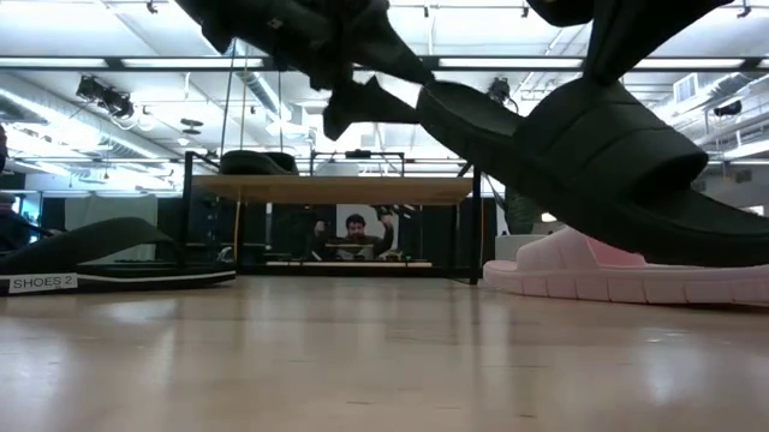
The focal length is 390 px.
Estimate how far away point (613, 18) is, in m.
0.220
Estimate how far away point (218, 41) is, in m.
0.368
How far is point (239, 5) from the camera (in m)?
0.342
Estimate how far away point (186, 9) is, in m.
0.374
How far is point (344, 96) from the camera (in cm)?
38.2
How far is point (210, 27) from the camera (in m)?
0.353
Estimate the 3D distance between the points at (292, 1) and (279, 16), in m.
0.019
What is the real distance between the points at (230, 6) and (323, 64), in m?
0.095
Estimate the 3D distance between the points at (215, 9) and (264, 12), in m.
0.052
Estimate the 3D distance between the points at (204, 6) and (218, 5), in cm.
3.0
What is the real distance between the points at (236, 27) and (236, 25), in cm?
0.1
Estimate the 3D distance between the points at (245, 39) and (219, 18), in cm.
2.7
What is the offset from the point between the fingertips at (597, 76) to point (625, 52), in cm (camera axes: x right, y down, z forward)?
1.1, -1.1, -0.7
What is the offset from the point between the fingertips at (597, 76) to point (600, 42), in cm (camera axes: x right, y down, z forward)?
0.1, -1.8, -0.1
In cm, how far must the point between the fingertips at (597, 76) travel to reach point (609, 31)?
2.6
